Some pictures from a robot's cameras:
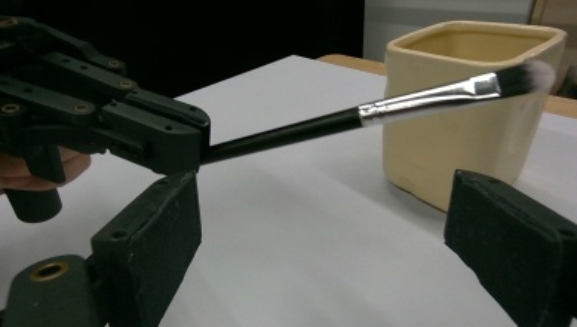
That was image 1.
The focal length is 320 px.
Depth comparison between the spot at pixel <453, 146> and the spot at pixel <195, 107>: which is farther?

The spot at pixel <453, 146> is the farther one.

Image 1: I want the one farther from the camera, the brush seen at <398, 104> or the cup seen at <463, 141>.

The cup sits farther back.

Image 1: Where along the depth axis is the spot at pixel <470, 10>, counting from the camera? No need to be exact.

Roughly 48 in.

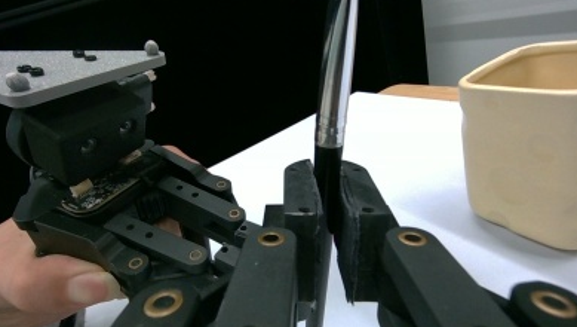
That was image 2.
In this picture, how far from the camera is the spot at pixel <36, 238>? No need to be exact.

6 in, roughly.

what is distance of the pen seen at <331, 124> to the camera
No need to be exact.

It's about 3 in away.

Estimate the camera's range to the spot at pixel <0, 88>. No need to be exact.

I'd say 5 in.

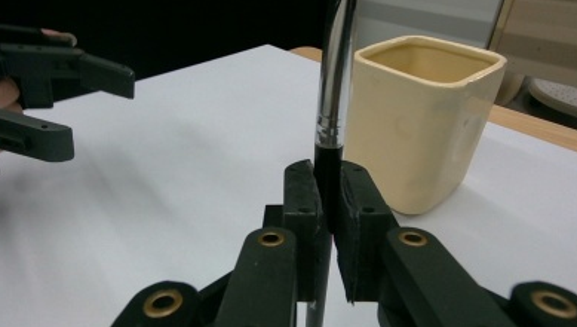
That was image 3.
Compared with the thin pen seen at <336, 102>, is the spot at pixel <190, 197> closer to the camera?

No.

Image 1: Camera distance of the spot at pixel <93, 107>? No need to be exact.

Somewhere near 5 in.

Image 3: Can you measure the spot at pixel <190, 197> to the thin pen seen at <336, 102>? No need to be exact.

It comes to 8 in.

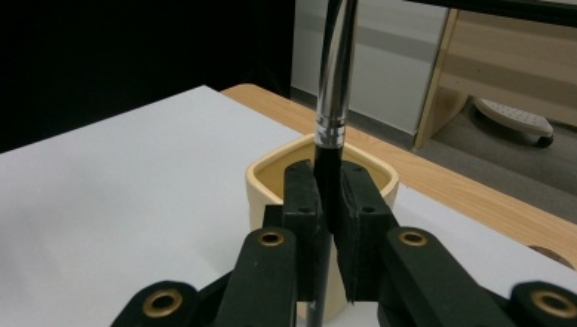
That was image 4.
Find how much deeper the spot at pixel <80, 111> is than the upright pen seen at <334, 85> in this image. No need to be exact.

About 35 in further away.

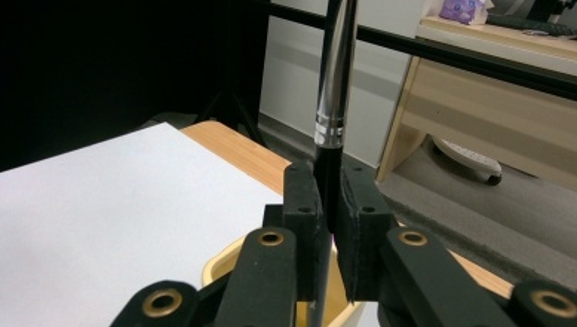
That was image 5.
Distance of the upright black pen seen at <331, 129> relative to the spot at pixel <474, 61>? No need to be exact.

Estimated: 36 in.

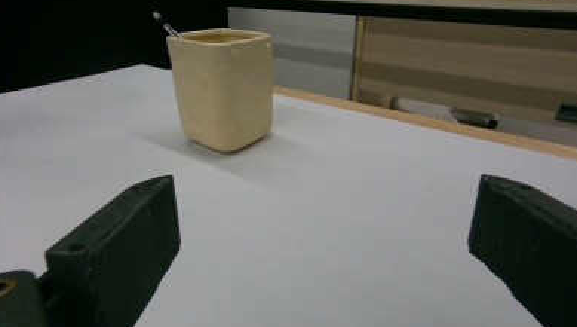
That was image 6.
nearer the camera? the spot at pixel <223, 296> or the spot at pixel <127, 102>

the spot at pixel <223, 296>

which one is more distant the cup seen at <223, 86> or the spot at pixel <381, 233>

The cup seen at <223, 86> sits farther back.

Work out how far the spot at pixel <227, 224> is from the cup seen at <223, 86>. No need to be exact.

Approximately 5 in.

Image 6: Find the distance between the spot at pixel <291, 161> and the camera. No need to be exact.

Maybe 13 in.

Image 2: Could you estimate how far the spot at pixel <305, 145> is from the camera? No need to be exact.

19 in or so.

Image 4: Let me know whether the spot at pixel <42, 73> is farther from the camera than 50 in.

No.

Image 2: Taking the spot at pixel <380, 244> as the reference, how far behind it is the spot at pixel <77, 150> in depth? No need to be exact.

The spot at pixel <77, 150> is 3 in farther back.

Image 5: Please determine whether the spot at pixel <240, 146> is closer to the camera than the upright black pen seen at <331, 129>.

No.

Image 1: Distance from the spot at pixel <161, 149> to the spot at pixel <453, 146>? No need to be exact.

Best guess: 6 in.

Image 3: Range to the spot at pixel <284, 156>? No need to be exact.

It's roughly 12 in from the lens.

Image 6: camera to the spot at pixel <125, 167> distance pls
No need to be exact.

Estimated at 12 in.

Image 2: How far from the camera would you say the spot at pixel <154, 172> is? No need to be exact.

Looks like 7 in.

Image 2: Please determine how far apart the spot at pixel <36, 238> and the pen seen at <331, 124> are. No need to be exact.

About 6 in, straight-line.

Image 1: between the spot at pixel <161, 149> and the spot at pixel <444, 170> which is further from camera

The spot at pixel <444, 170> is the more distant one.

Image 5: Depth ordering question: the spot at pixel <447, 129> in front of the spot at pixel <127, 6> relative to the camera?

No.

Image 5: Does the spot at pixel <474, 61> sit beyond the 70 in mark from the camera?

No.

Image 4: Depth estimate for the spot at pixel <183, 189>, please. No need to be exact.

It's roughly 14 in from the lens.

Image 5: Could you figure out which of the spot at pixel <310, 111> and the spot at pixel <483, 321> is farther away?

I'd go with the spot at pixel <310, 111>.

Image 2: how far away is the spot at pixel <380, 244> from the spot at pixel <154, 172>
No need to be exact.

Just about 5 in.

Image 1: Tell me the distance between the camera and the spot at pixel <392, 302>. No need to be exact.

It's roughly 7 in from the lens.

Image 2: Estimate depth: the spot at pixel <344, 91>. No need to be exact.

It's roughly 3 in from the lens.

